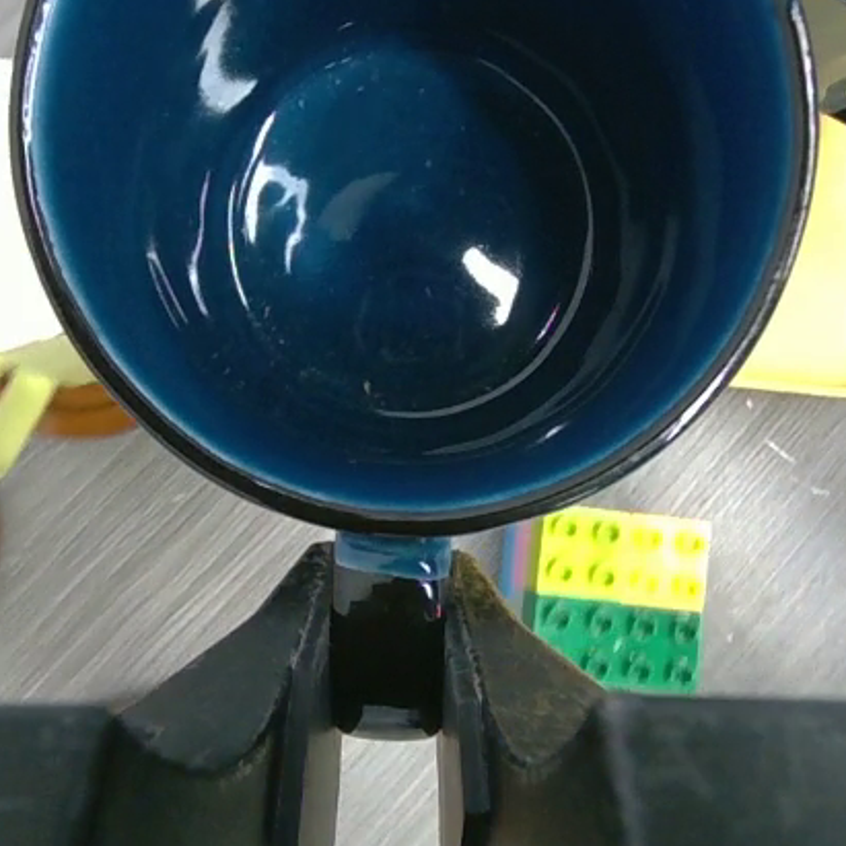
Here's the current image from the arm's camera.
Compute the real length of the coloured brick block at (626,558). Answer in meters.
Roughly 0.064 meters.
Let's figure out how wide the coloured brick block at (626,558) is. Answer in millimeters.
Roughly 32 millimeters.
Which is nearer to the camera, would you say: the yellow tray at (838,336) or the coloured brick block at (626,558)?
The coloured brick block.
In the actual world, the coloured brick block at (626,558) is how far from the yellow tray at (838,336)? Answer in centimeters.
Roughly 16.7 centimeters.
